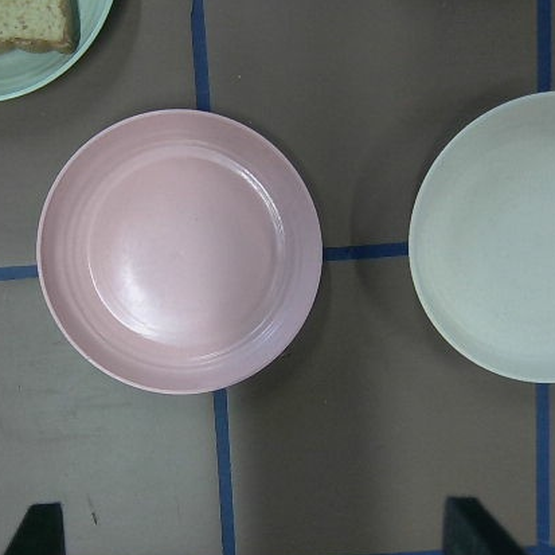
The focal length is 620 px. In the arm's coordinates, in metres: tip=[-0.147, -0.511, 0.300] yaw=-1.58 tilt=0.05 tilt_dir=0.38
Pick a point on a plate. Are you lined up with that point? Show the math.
Plate: at (180, 249)
Spot straight below the gripper: (228, 340)
Offset right in the picture ≈ -0.035 m
Offset up in the picture ≈ 0.069 m
Picture right, in the arm's axes = (cos(yaw), sin(yaw)) = (cos(-1.58), sin(-1.58)) = (-0.009, -1.000)
Picture up, in the arm's axes = (-sin(yaw), cos(yaw)) = (1.000, -0.009)
Move = offset right × picture right + offset up × picture up = -0.035 × (-0.009, -1.000) + 0.069 × (1.000, -0.009) = (0.069, 0.034) m
Goal = tip + move = (-0.147, -0.511) + (0.069, 0.034) = (-0.078, -0.477) m
Distance to move = √(0.069² + 0.034²) = 0.077 m
Lined up (within 0.02 m)? 0.077 ≥ 0.02, so no
